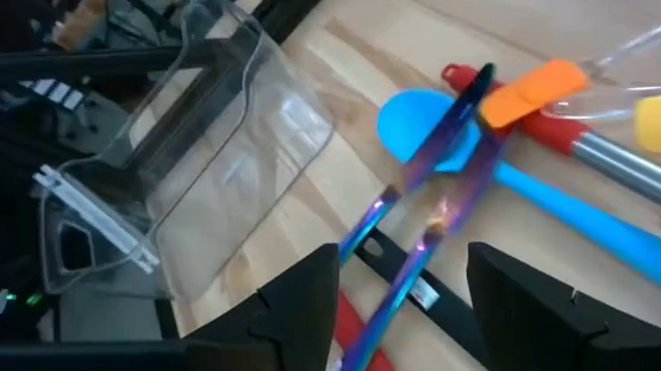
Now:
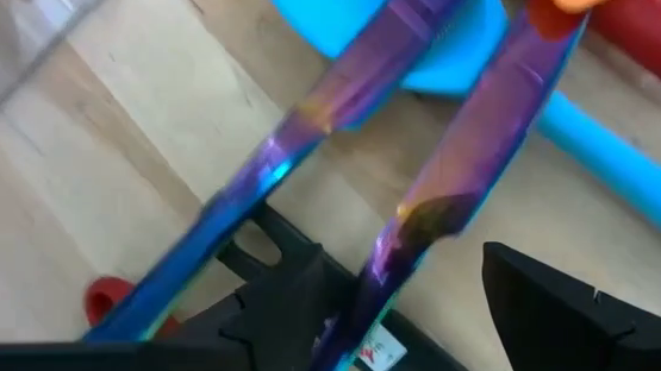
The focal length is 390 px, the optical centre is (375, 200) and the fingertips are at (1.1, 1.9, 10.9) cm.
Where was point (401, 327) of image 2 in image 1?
[433, 281]
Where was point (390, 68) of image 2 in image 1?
[429, 163]
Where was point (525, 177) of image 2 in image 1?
[500, 208]
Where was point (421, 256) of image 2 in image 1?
[437, 246]
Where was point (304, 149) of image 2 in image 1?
[392, 202]
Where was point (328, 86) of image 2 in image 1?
[403, 174]
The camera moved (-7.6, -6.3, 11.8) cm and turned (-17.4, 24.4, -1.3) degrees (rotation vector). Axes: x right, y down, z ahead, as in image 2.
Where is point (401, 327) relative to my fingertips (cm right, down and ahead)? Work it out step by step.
Match in image 1: (433, 281)
Lens distortion: small
Corrected for the turn = (433, 281) rotated by (17.4, -24.4, 1.3) degrees = (262, 159)
Shift in y = 159 − 327 = -168 px
Pixels from centre = 159 − 200 = -41 px
Depth = (focal length × move down − pixels from centre × move ahead) ÷ shift = (390 × (-6.3) − (-41) × 11.8) ÷ (-168) = (-2457 − (-483.8)) ÷ (-168) = -1973.2 ÷ (-168) = 11.7 cm
Right of the camera = (x − centre x) × depth ÷ focal length = (401 − 375) × 11.7 ÷ 390 = 0.8 cm
Down from the camera = (y − centre y) × depth ÷ focal length = (327 − 200) × 11.7 ÷ 390 = 3.8 cm
Offset = (right, down, depth) − fingertips = (0.8, 3.8, 11.7) − (1.1, 1.9, 10.9) = (-0.3, 1.9, 0.8) cm
Would the fingertips close on that exact spot? no
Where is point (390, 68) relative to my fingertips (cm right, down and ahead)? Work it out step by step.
Match in image 1: (429, 163)
Lens distortion: small
Corrected for the turn = (429, 163) rotated by (17.4, -24.4, 1.3) degrees = (258, 30)
Shift in x = 258 − 390 = -132 px
Pixels from centre = 258 − 375 = -117 px
Depth = (focal length × move right − pixels from centre × move ahead) ÷ shift = (390 × (-7.6) − (-117) × 11.8) ÷ (-132) = (-2964 − (-1380.6)) ÷ (-132) = -1583.4 ÷ (-132) = 12.0 cm
Right of the camera = (x − centre x) × depth ÷ focal length = (390 − 375) × 12.0 ÷ 390 = 0.5 cm
Down from the camera = (y − centre y) × depth ÷ focal length = (68 − 200) × 12.0 ÷ 390 = -4.1 cm
Offset = (right, down, depth) − fingertips = (0.5, -4.1, 12.0) − (1.1, 1.9, 10.9) = (-0.6, -6.0, 1.1) cm
Would the fingertips close on that exact spot? no
